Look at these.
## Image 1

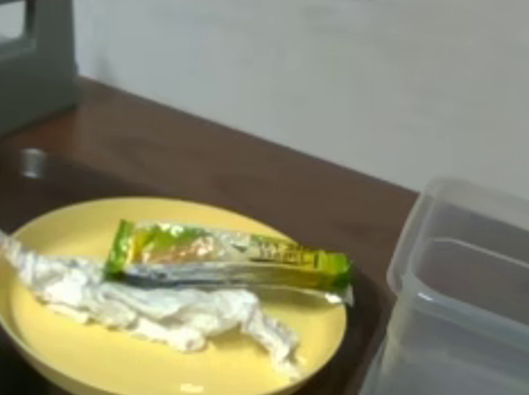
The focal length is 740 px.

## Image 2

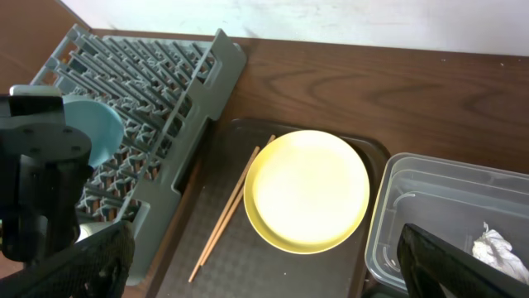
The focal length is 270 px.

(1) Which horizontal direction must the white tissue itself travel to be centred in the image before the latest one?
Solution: right
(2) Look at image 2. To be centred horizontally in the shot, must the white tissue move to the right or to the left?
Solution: left
